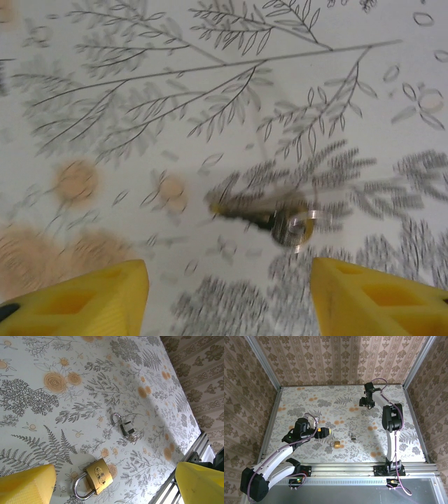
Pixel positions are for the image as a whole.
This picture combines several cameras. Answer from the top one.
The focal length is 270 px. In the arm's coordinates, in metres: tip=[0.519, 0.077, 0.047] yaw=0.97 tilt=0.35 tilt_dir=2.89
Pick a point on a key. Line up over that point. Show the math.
Key: at (270, 221)
Going straight down, the gripper lands at: (236, 242)
Offset right in the picture ≈ 0.014 m
Offset up in the picture ≈ 0.010 m
Picture right, in the arm's axes = (cos(yaw), sin(yaw)) = (cos(0.97), sin(0.97)) = (0.565, 0.825)
Picture up, in the arm's axes = (-sin(yaw), cos(yaw)) = (-0.825, 0.565)
Move = offset right × picture right + offset up × picture up = 0.014 × (0.565, 0.825) + 0.010 × (-0.825, 0.565) = (0.000, 0.017) m
Target = tip + move = (0.519, 0.077) + (0.000, 0.017) = (0.519, 0.094) m
Length of the move = √(0.000² + 0.017²) = 0.017 m
Lined up to begin with (within 0.02 m)? 0.017 < 0.02, so yes
